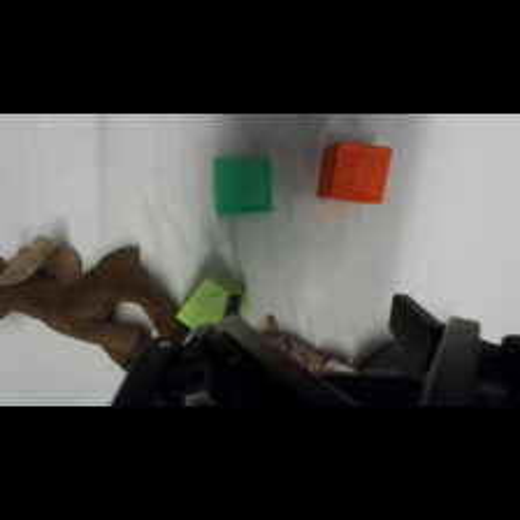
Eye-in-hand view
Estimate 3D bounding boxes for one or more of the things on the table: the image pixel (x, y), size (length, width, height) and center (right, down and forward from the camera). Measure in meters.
- red block: [356, 172], [0.058, 0.056, 0.055], [0.096, -0.090, 0.304] m

